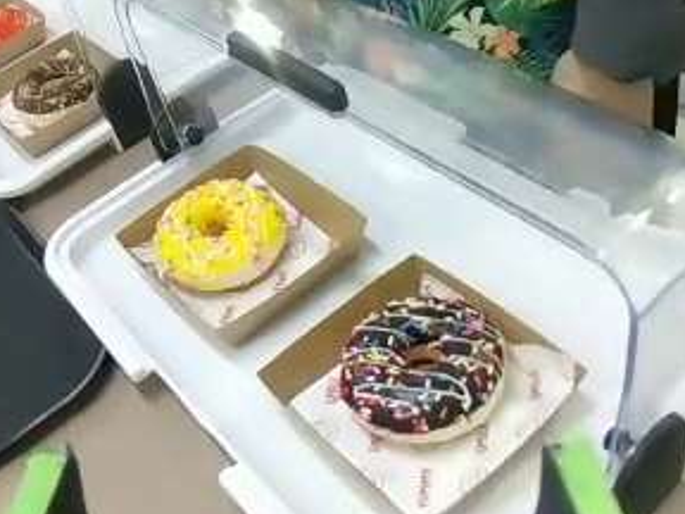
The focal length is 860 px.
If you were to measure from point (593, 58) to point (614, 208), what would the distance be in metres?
0.300

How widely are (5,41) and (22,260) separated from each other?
34.4 centimetres

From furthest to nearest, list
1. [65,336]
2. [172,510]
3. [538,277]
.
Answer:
1. [65,336]
2. [538,277]
3. [172,510]

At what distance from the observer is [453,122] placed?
0.407m

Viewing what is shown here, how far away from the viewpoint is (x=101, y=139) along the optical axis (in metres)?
0.732

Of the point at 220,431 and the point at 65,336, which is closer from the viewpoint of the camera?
the point at 220,431

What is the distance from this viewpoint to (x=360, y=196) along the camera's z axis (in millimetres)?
632

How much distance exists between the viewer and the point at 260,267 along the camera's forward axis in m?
0.581

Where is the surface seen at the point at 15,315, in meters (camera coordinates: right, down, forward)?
(-0.250, 0.047, 0.628)

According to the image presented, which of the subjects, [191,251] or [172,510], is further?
[191,251]

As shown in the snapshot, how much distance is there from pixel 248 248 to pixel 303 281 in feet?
0.149

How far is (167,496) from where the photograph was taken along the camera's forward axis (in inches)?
19.47

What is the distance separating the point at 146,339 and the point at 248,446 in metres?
0.122

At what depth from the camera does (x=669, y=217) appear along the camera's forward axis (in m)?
0.345

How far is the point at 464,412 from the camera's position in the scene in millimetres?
459

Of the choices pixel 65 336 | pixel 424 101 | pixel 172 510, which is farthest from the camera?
pixel 65 336

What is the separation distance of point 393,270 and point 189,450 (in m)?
0.168

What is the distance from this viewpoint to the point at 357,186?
0.637 meters

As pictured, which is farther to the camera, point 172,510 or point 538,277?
point 538,277

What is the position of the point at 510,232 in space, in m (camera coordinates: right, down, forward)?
(0.114, -0.016, 0.578)

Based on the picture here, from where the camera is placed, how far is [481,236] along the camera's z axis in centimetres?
58.1

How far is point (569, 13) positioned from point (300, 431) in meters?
0.398

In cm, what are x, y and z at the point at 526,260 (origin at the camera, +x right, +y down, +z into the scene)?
(12.1, 0.3, 55.7)
